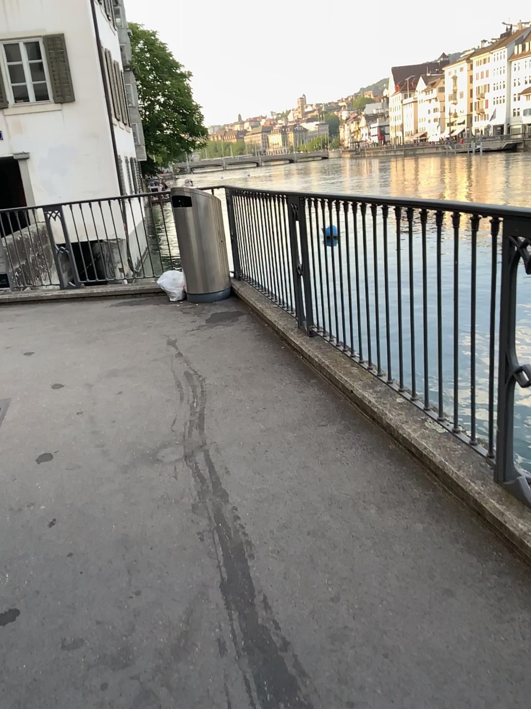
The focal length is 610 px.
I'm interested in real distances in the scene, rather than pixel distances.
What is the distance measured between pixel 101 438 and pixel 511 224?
2.35 meters

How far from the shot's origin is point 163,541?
237 cm

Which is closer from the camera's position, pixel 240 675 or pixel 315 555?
pixel 240 675

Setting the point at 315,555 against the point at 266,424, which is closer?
the point at 315,555

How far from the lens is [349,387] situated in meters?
3.52

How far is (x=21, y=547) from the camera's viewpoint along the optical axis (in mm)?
2416

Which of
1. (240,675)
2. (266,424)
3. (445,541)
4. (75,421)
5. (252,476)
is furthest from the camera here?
(75,421)

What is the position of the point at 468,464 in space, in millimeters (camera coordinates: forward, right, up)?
(2396, 804, -435)

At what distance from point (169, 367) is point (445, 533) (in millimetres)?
2579

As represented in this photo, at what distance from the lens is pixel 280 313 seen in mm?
4864

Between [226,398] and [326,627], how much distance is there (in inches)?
76.8

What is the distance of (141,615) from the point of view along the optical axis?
6.55ft

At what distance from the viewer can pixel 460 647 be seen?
1731mm

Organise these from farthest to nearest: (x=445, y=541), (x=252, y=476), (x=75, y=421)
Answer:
1. (x=75, y=421)
2. (x=252, y=476)
3. (x=445, y=541)

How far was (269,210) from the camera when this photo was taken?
4.74 m

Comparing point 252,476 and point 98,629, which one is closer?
point 98,629

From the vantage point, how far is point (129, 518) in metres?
2.55

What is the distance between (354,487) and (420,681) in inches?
40.1

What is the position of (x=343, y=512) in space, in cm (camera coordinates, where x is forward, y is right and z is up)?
(243, 31, -64)

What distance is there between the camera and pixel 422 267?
2.44 meters

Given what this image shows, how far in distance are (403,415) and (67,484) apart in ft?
5.43

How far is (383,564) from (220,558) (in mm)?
589

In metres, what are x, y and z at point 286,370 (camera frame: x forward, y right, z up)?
(4.10, 0.14, -0.11)
